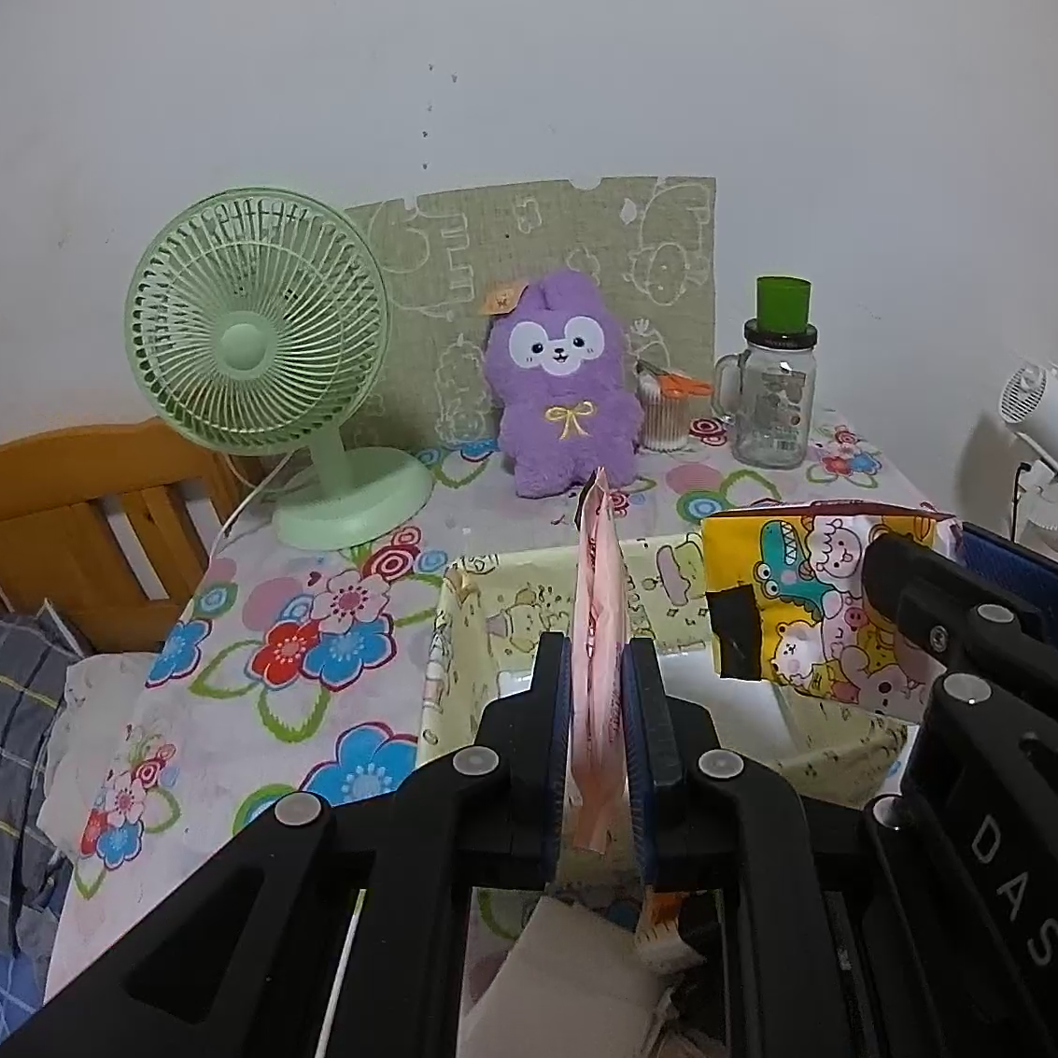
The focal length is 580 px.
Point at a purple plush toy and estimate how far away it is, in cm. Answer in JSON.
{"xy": [571, 420], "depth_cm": 51.6}
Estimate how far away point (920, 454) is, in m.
0.753
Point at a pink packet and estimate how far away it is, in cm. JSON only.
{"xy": [596, 745], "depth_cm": 11.9}
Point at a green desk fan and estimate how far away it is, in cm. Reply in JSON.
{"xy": [254, 319], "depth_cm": 33.4}
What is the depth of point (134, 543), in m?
0.636
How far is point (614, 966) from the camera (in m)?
0.174
